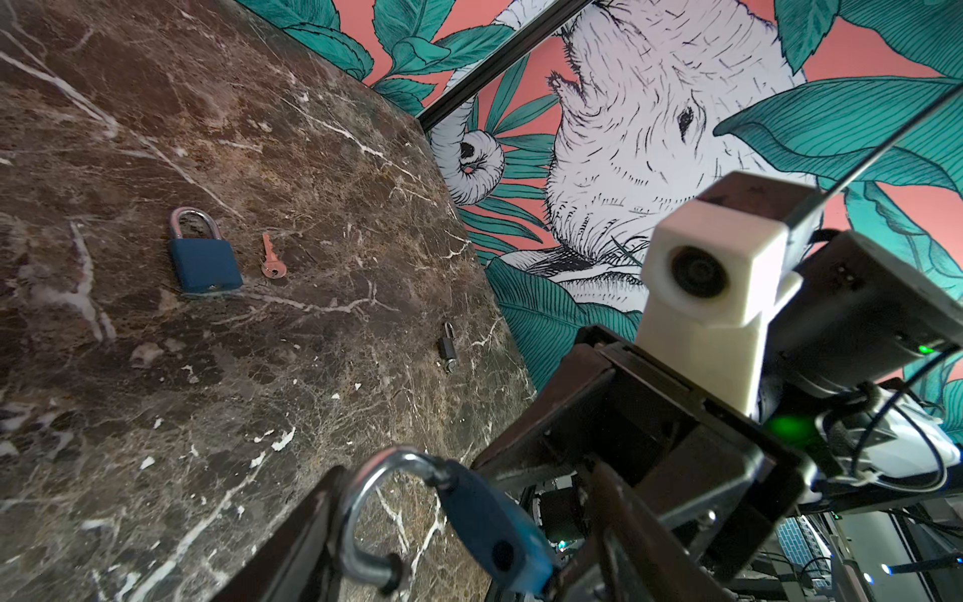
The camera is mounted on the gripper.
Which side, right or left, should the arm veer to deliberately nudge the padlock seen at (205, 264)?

left

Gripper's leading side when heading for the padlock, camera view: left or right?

left

